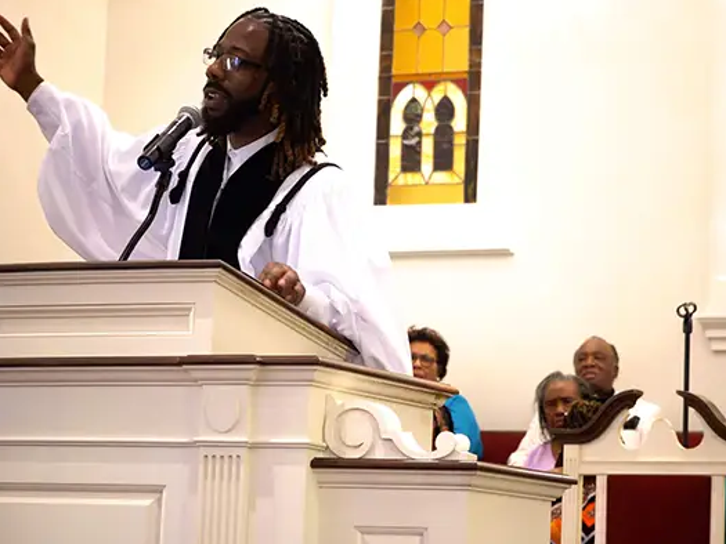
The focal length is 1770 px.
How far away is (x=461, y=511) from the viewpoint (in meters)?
3.20

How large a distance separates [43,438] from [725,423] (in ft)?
9.29

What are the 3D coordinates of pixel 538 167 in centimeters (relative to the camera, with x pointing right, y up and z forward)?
(92, 55, 929)

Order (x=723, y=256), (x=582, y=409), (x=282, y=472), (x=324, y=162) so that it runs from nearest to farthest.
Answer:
(x=282, y=472)
(x=324, y=162)
(x=582, y=409)
(x=723, y=256)

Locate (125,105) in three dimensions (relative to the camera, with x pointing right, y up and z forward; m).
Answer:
(-1.36, 0.95, 10.21)

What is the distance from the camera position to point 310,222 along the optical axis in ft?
13.1

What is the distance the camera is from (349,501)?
327 centimetres

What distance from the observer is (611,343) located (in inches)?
356

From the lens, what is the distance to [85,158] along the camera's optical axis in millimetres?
4278

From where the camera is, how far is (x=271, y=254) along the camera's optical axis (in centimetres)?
406

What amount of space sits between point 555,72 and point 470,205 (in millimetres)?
832

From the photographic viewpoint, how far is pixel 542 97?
9.32 m

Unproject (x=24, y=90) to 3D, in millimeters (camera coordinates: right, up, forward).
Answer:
(-790, 425, 4171)

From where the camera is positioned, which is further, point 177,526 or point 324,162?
point 324,162

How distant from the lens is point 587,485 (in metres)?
6.08

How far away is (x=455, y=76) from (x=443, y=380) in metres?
1.79

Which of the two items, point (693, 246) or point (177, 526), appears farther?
point (693, 246)

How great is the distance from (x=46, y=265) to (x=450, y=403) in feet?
15.2

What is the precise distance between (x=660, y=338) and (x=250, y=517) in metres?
5.94

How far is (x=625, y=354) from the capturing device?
8966 mm

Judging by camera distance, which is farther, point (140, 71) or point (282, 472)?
point (140, 71)

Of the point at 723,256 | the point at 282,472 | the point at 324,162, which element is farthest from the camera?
the point at 723,256

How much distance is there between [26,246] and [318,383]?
657 centimetres
